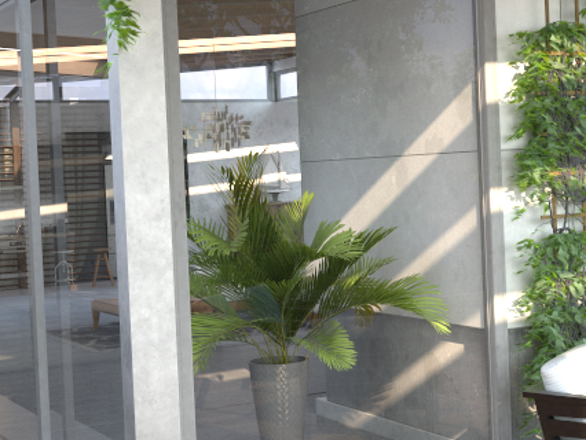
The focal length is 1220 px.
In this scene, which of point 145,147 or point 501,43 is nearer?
point 145,147

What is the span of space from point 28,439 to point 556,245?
322cm

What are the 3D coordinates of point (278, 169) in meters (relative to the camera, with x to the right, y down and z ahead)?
(-0.06, -0.24, 5.76)

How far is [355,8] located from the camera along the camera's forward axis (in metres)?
5.93

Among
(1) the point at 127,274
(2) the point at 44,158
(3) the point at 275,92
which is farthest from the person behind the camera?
(2) the point at 44,158

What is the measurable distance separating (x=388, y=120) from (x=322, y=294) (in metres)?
0.93

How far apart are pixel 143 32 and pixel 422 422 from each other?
245 centimetres

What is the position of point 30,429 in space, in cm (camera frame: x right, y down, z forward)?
(-148, 119, 710)

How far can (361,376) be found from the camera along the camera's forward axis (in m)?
5.97

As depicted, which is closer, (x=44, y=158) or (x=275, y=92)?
(x=275, y=92)

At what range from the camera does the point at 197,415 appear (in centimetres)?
560

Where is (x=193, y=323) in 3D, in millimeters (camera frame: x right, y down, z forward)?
(-446, 469, 5584)

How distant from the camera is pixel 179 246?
217 inches

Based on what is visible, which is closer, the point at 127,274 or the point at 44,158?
the point at 127,274

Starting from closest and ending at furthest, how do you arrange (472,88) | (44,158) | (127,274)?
(127,274) → (472,88) → (44,158)

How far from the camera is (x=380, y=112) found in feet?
19.7

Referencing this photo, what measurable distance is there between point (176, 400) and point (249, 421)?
1.33 feet

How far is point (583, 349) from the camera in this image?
17.7 ft

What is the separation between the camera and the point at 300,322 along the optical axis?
19.1 ft

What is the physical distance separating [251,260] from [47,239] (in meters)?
1.67

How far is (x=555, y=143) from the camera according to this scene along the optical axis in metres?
6.18

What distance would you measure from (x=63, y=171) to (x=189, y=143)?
1.22 m

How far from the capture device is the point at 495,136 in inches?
246
